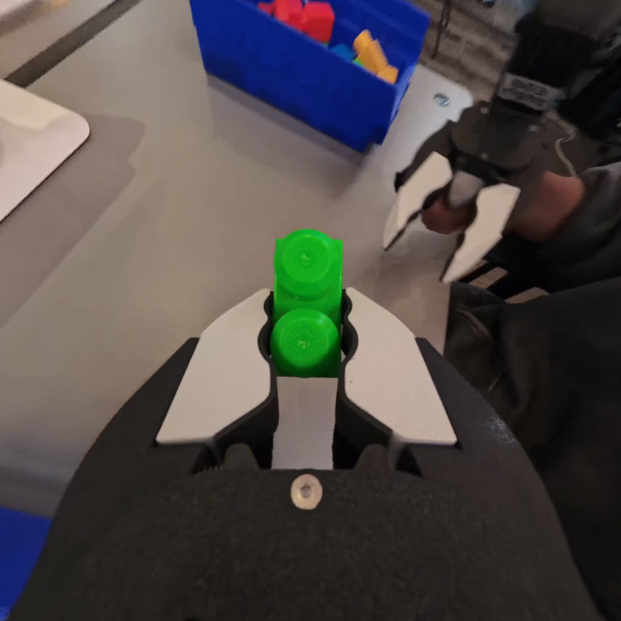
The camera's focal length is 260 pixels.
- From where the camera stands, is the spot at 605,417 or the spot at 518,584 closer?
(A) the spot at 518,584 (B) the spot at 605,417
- (A)
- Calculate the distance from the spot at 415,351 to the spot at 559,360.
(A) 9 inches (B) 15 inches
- (B)
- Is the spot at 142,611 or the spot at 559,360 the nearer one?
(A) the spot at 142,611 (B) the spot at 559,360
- (A)
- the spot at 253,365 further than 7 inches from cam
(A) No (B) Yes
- (A)
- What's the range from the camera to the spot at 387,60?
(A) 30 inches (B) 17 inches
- (B)
